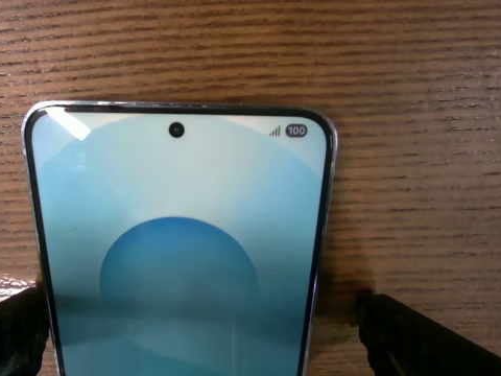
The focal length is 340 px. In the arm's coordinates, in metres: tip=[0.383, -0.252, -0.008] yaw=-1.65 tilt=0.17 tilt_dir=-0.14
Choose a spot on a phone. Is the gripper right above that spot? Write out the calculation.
Phone: pixel (180, 240)
Where the gripper would land: (208, 309)
Offset right in the picture ≈ -0.007 m
Offset up in the picture ≈ 0.024 m
Picture right, in the arm's axes = (cos(yaw), sin(yaw)) = (cos(-1.65), sin(-1.65)) = (-0.079, -0.997)
Picture up, in the arm's axes = (-sin(yaw), cos(yaw)) = (0.997, -0.079)
Move = offset right · picture right + offset up · picture up = -0.007 · (-0.079, -0.997) + 0.024 · (0.997, -0.079) = (0.024, 0.005) m
Goal = tip + move = (0.383, -0.252) + (0.024, 0.005) = (0.407, -0.247) m
Length of the move = √(0.024² + 0.005²) = 0.025 m
Lined up (within 0.02 m)? 0.025 ≥ 0.02, so no
